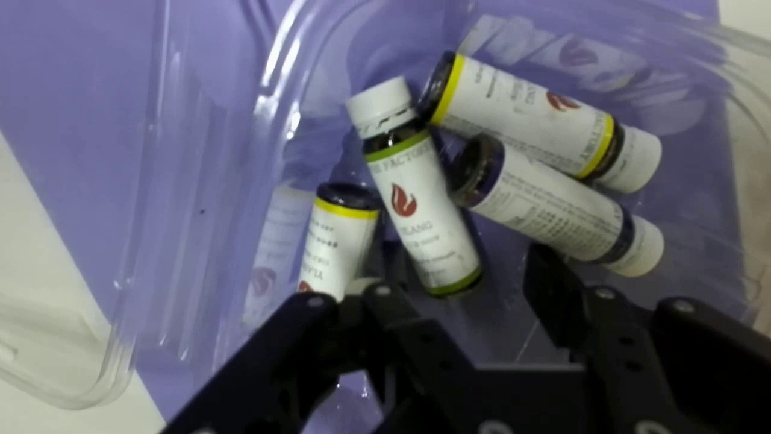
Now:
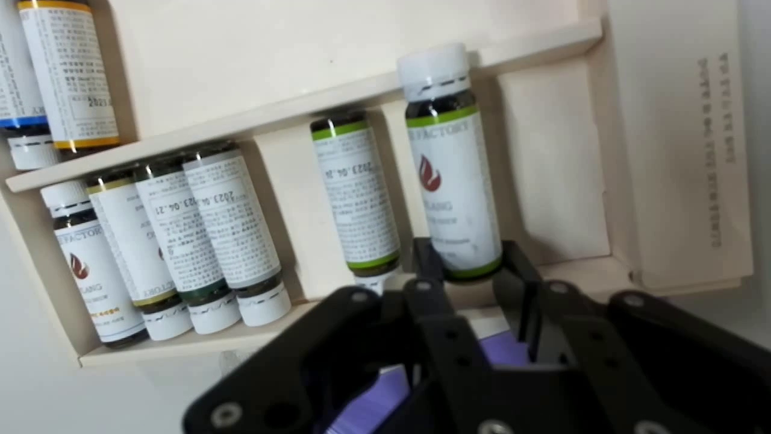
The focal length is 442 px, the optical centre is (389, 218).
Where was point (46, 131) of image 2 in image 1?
out of view
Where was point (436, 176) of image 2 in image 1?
moved
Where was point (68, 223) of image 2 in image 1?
out of view
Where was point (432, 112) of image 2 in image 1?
moved
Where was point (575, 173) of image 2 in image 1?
out of view
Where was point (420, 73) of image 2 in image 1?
moved
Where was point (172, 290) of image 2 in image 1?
out of view
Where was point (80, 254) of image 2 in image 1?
out of view
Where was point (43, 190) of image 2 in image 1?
out of view
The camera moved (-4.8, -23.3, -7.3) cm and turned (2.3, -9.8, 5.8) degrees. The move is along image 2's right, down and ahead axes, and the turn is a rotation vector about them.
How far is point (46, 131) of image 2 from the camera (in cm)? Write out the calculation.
Same point in image 1: out of view, so can't triangulate
Depth by eye ≈ 19.2 cm
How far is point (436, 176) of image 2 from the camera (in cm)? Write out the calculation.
Same point in image 1: it moved, so can't triangulate
Depth by eye ≈ 14.6 cm
